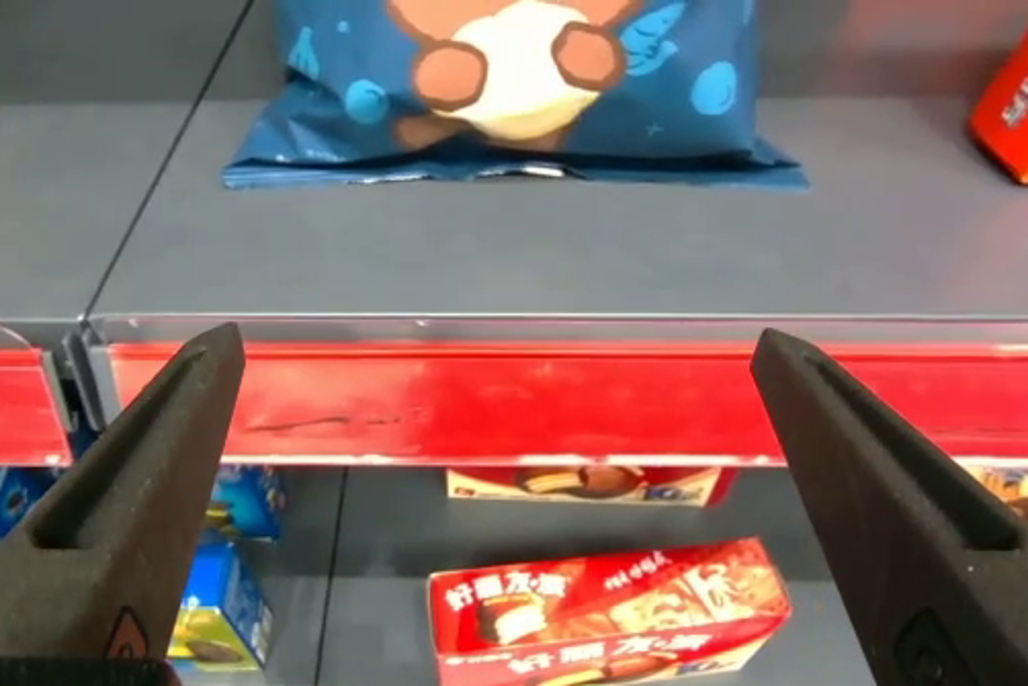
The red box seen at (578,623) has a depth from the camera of 45.4 cm.
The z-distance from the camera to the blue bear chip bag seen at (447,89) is 22.0 cm.
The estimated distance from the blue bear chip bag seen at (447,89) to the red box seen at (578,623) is 36.5 cm.
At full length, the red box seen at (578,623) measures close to 24.7 cm.
